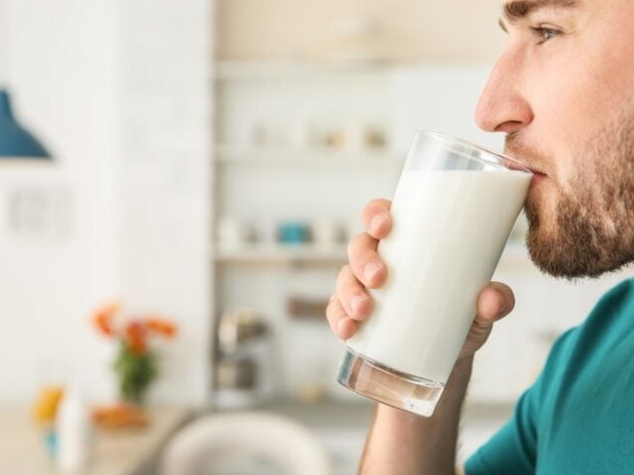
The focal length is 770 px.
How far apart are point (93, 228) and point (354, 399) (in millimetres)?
1518

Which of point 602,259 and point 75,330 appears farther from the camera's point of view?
point 75,330

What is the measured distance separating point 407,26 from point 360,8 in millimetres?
250

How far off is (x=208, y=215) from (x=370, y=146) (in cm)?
83

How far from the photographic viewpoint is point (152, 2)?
355 cm

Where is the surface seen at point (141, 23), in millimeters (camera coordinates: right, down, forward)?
(-804, -981, 3540)

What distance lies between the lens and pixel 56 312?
3.77m

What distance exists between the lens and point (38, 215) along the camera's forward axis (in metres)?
3.77

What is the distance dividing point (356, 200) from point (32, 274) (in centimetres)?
162

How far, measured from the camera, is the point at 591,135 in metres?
0.75

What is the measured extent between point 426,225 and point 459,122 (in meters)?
2.85

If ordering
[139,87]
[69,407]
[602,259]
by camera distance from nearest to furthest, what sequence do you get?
[602,259], [69,407], [139,87]

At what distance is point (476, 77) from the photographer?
3536mm

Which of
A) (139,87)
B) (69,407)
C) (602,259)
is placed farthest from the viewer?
(139,87)

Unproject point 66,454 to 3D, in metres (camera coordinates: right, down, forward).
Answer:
(-0.78, 0.68, 2.41)

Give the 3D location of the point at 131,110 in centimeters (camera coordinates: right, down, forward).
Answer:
(-85, -58, 356)

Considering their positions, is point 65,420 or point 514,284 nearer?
point 65,420

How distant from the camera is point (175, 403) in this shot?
3616mm

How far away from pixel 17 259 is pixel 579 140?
11.4 ft

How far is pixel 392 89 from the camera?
3.69 metres

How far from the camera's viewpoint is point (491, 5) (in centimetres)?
377

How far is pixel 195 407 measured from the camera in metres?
3.60
